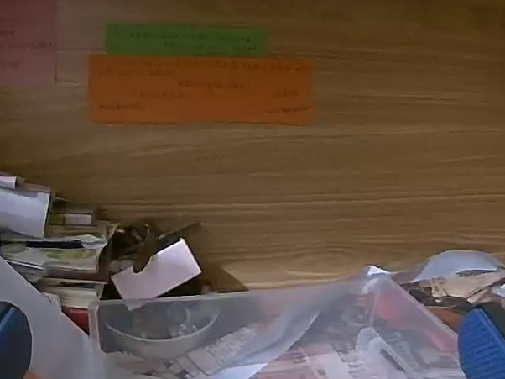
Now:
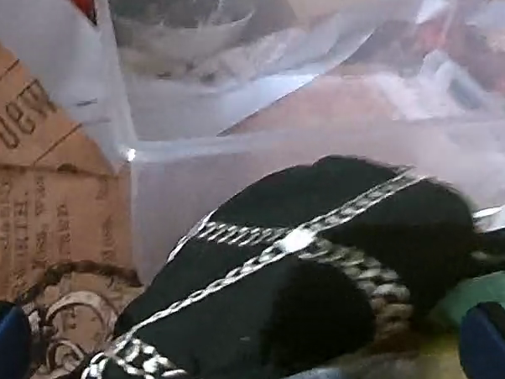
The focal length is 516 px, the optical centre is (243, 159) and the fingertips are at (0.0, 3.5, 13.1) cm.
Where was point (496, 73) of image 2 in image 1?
[425, 335]
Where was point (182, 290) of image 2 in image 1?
out of view
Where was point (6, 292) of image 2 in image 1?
out of view
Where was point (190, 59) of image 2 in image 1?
[167, 358]
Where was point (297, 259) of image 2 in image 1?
out of view
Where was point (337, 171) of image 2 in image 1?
out of view
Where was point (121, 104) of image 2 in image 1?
out of view
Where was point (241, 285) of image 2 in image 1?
out of view
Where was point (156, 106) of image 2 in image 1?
out of view
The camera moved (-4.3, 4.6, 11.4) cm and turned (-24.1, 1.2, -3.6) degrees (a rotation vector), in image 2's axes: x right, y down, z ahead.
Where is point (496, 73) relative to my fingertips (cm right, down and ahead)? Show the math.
Same point in image 1: (425, 335)
Lens distortion: too large to triangulate
Depth ≈ 31.4 cm
Right of the camera ≈ 17.0 cm
Down from the camera ≈ -5.8 cm
Offset = (right, down, depth) - fingertips = (17.0, -5.8, 31.4) - (0.0, 3.5, 13.1) = (17.0, -9.3, 18.3) cm
Between the fingers? no
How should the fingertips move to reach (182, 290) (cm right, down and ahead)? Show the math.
Same point in image 1: out of view, so can't triangulate
Depth ≈ 12.1 cm
Right of the camera = (x - centre x) · depth / focal length = (182 - 243) · 12.1 / 516 = -1.4 cm
Down from the camera = (y - centre y) · depth / focal length = (290 - 159) · 12.1 / 516 = 3.1 cm
Offset = (right, down, depth) - fingertips = (-1.4, 3.1, 12.1) - (0.0, 3.5, 13.1) = (-1.4, -0.4, -1.0) cm
Between the fingers? yes
